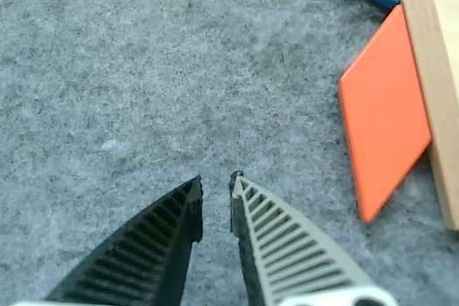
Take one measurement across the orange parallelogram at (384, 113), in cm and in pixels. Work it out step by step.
Physical size ~ 2.6 cm
Edges: (343, 121), (424, 106)
Size in the image = sqrt((424 - 343)**2 + (121 - 106)**2) = 82 px
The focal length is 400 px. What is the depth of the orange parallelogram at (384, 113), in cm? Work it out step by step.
Distance from the camera = focal length * physical size / size in the image = 400 * 2.6 / 82 = 12.7 cm
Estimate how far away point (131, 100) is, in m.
0.159
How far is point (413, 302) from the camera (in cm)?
12.8
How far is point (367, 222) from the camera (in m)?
0.131
